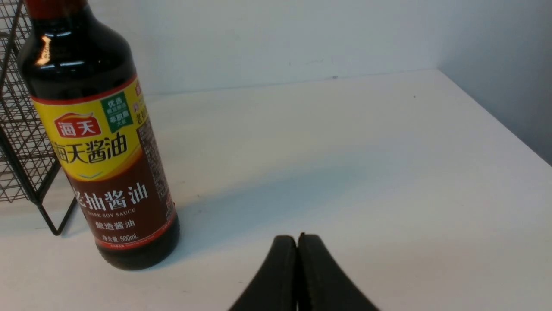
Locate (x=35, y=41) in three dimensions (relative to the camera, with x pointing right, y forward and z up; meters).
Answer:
(-0.142, 0.223, 0.069)

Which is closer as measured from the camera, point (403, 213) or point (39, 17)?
point (39, 17)

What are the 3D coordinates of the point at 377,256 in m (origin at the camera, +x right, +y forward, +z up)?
(0.078, 0.324, -0.078)

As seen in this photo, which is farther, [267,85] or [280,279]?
[267,85]

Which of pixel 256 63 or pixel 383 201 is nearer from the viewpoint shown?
pixel 383 201

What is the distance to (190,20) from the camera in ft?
1.832

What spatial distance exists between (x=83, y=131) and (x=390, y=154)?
315mm

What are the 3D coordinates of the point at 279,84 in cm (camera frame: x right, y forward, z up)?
(-0.8, 62.0, 12.4)

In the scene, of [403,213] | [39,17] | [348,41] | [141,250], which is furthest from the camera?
[348,41]

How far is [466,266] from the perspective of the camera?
31.3 centimetres

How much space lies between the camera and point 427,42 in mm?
609

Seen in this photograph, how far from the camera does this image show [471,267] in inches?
12.27

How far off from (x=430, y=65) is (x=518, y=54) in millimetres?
145

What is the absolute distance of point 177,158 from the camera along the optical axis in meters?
0.457

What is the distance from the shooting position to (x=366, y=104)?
0.547 meters

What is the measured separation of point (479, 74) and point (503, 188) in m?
0.333

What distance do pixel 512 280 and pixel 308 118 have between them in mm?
303

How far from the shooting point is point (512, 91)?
2.222ft

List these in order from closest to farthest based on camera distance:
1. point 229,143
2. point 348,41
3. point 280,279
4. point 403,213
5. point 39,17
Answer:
point 280,279, point 39,17, point 403,213, point 229,143, point 348,41

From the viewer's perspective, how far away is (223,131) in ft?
1.656

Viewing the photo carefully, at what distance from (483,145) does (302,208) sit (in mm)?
232

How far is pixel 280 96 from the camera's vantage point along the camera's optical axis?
0.583 m

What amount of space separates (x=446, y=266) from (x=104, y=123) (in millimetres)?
274
